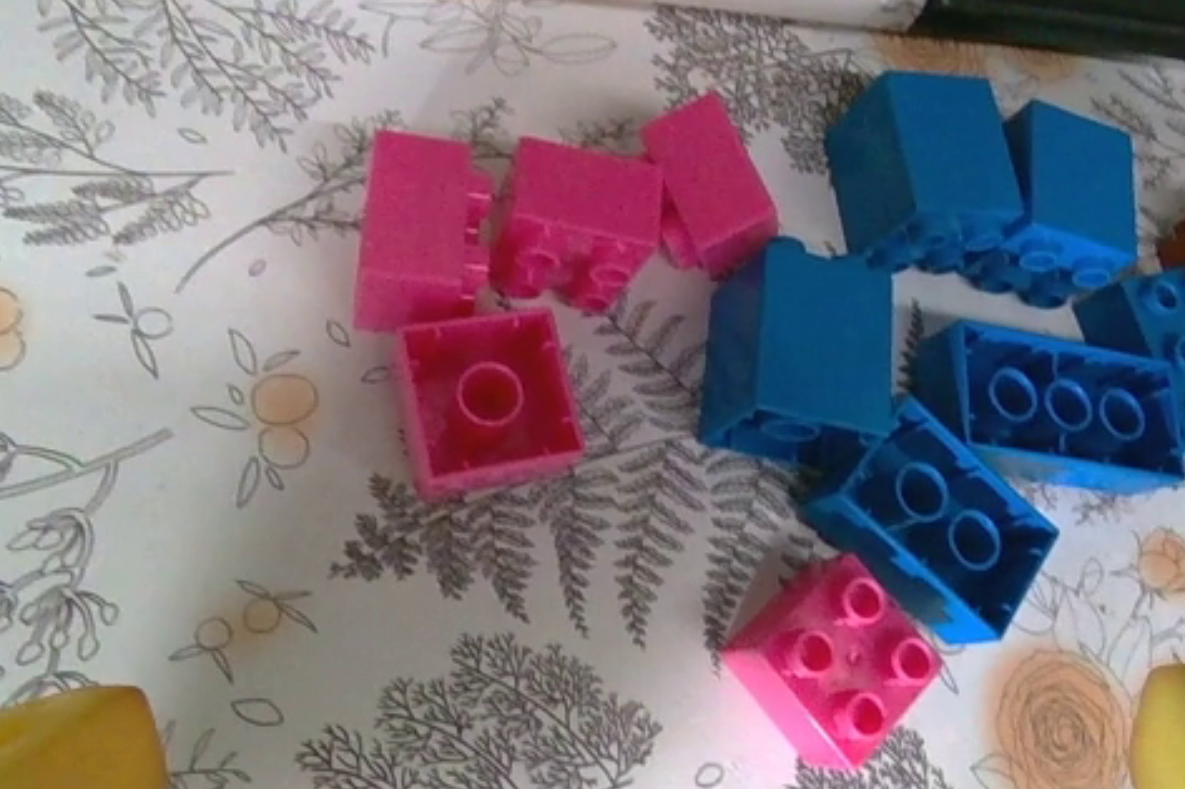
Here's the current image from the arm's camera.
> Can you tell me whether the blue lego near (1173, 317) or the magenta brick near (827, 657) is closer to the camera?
the magenta brick
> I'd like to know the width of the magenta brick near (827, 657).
35 millimeters
